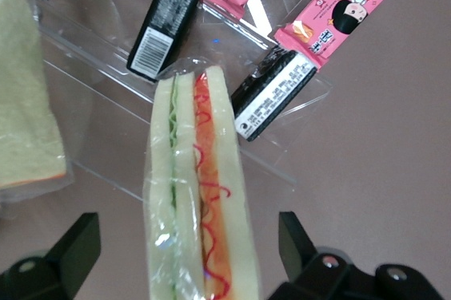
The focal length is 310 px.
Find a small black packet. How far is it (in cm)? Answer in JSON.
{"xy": [169, 17], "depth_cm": 21.2}
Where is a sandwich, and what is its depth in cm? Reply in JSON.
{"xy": [201, 252], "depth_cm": 14.6}
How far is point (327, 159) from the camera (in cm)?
38.4
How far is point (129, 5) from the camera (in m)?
0.346
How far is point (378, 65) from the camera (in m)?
0.357
